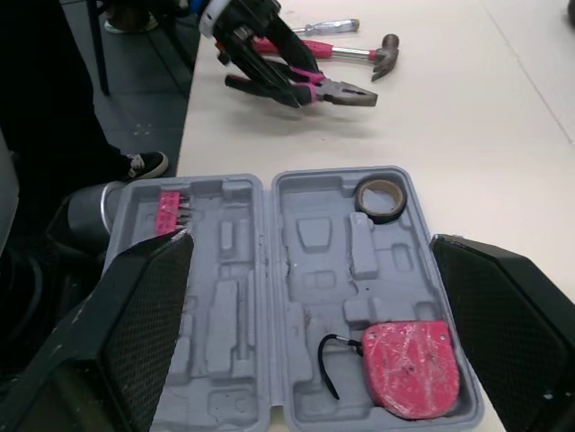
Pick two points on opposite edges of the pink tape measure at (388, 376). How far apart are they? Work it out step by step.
Actual span ≈ 5.3 cm
Opposite edges: (385, 323), (391, 412)
Span in the image = √((391 − 385)² + (412 − 323)²) = 89 px
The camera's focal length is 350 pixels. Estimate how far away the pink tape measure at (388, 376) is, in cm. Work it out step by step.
Depth = focal length × actual span ÷ span in the image = 350 × 5.3 ÷ 89 = 20.8 cm
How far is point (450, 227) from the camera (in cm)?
29.6
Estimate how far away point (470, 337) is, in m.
0.08
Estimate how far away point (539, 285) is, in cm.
6.5
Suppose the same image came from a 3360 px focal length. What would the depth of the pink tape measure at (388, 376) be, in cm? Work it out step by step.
Depth = focal length × actual span ÷ span in the image = 3360 × 5.3 ÷ 89 = 200.1 cm
